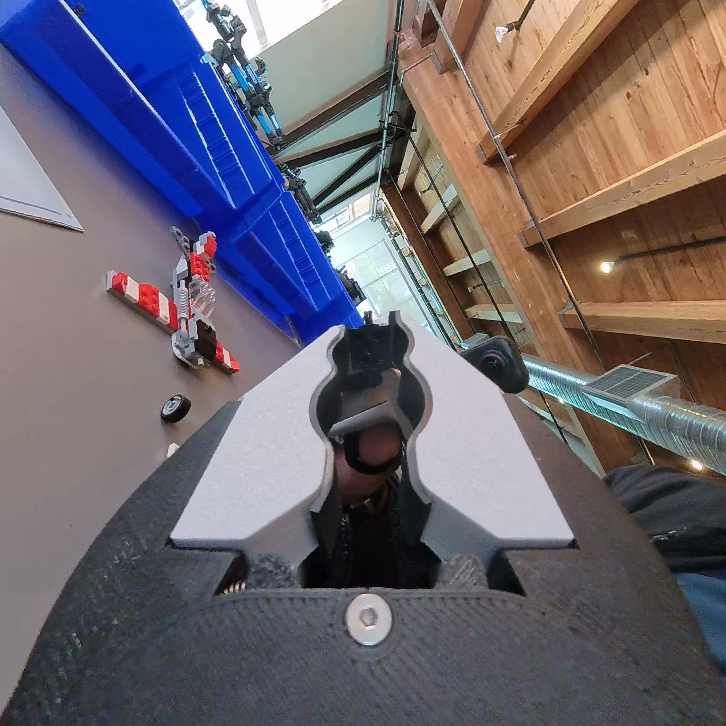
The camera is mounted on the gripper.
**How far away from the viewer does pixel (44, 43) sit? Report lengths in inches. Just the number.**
10.1

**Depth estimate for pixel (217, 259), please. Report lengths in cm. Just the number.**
44.1

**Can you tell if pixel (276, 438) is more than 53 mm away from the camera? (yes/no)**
Yes

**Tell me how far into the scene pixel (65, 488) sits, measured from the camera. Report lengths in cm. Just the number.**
13.3

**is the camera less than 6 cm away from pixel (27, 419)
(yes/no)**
No

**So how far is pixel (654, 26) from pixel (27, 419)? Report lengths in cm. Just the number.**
379.2

